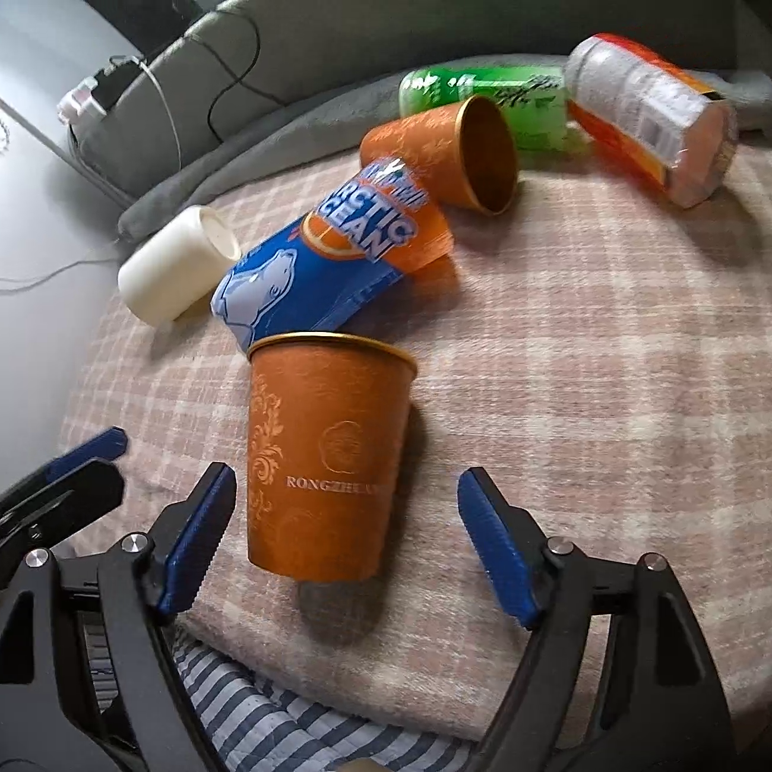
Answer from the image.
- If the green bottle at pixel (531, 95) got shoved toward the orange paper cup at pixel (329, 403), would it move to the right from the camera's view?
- No
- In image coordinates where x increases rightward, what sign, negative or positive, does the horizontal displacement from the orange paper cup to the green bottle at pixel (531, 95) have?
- Positive
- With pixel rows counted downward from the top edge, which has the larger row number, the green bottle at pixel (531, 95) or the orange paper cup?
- The orange paper cup
